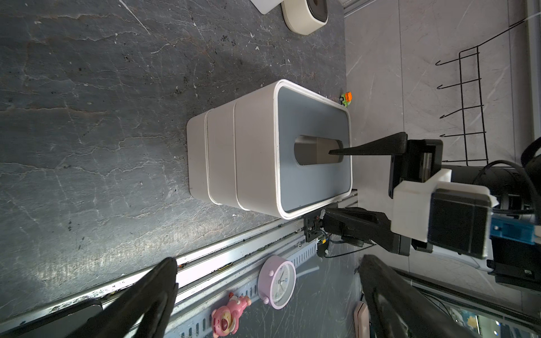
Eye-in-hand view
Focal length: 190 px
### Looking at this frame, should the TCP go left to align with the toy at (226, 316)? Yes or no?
yes

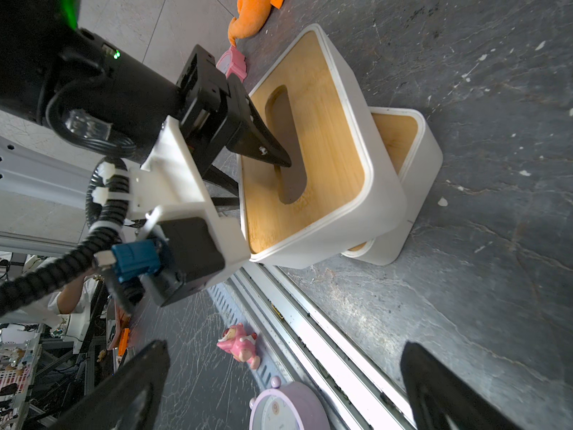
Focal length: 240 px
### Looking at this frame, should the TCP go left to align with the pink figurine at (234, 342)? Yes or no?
yes

